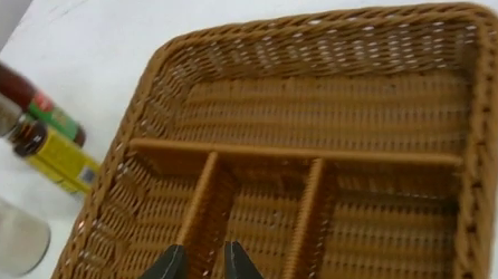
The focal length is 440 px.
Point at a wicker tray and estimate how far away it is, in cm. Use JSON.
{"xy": [327, 141], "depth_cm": 36.0}
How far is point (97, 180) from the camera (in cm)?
37.6
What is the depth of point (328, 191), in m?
0.310
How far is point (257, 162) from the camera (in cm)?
33.1
